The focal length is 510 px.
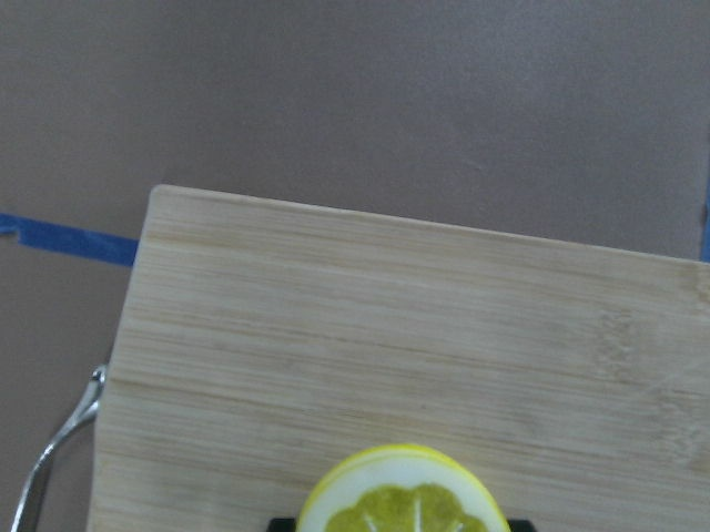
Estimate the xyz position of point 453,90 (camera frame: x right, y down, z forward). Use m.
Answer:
(0.037, -0.067, 0.197)

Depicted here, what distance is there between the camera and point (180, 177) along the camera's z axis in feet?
0.629

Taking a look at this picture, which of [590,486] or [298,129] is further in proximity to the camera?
[298,129]

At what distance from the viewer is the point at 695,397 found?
160mm

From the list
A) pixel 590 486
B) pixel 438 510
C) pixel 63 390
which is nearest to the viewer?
pixel 438 510

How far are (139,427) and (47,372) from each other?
0.154 ft

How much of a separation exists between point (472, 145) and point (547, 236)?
44mm

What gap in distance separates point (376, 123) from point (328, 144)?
0.065ft

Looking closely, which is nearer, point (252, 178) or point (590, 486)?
point (590, 486)

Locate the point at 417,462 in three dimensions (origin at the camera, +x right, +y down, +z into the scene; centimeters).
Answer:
(1.6, 5.1, 13.2)

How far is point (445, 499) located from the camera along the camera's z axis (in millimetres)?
130

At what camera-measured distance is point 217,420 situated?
0.524 ft

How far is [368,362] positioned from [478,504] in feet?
0.169

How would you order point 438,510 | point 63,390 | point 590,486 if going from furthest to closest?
point 63,390
point 590,486
point 438,510

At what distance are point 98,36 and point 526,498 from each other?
0.229 metres

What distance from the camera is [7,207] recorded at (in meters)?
0.191

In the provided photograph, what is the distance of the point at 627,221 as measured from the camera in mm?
186

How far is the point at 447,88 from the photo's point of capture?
0.647 ft

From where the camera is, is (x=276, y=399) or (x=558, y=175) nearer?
(x=276, y=399)

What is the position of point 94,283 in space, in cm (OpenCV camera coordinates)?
(-9.4, 0.7, 18.5)

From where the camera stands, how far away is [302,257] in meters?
0.169

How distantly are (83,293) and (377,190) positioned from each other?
0.113m

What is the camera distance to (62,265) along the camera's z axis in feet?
0.611
